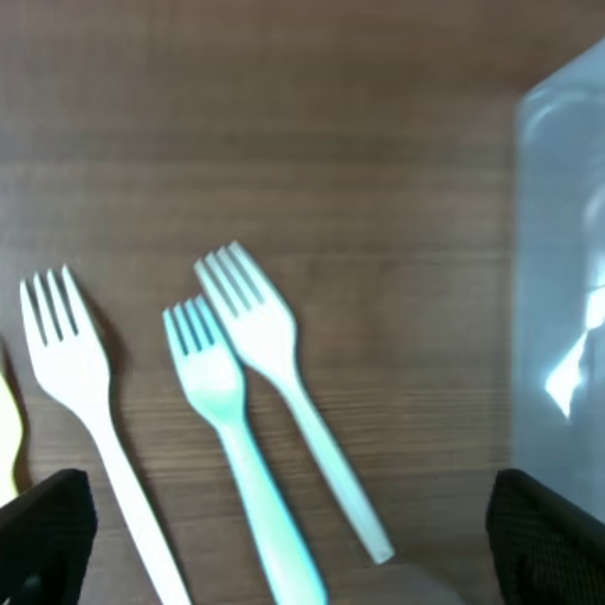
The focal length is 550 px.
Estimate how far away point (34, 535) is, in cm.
7.5
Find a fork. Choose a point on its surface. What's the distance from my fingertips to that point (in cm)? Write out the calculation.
Where the fingertips would meet: pixel (292, 497), depth ≈ 9.5 cm
Fork: pixel (241, 293), depth ≈ 24.5 cm
Ahead = object depth - fingertip depth = 24.5 - 9.5 = 15.0 cm
Right of the fingertips ≈ -2.4 cm
Down from the fingertips ≈ -3.9 cm
Straight-line distance = sqrt(ahead^2 + right^2 + down^2) = sqrt(15.0^2 + (-2.4)^2 + (-3.9)^2) = 15.7 cm
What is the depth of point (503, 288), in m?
0.28
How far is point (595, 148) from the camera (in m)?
0.29
